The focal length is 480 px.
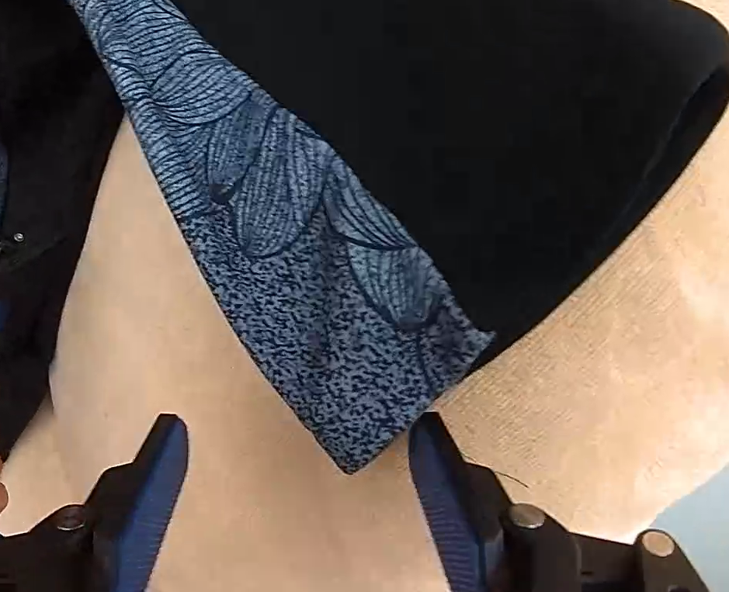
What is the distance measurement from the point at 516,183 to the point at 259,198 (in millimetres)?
76

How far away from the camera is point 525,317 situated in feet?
0.395

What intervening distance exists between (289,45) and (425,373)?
0.344 ft

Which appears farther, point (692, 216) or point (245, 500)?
point (245, 500)

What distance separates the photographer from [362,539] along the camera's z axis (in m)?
0.155

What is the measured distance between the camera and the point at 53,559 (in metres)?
0.056

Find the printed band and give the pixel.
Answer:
[278,240]

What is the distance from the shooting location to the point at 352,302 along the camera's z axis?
134 mm

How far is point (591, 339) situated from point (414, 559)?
0.095 m

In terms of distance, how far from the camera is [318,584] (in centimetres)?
17.0

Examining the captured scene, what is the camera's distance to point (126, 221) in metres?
0.221

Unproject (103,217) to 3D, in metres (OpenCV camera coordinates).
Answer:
(-0.143, -0.045, 0.235)

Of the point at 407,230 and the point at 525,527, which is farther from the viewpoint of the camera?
the point at 407,230

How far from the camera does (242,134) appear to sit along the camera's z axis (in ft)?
0.465

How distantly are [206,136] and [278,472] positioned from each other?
0.123 m

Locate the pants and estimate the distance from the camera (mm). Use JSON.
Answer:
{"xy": [425, 31], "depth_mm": 111}

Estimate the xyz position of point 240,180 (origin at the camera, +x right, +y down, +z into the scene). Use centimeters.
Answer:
(-3.8, -3.6, 14.3)

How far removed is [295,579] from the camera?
0.174 m

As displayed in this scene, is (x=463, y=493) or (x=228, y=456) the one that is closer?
(x=463, y=493)
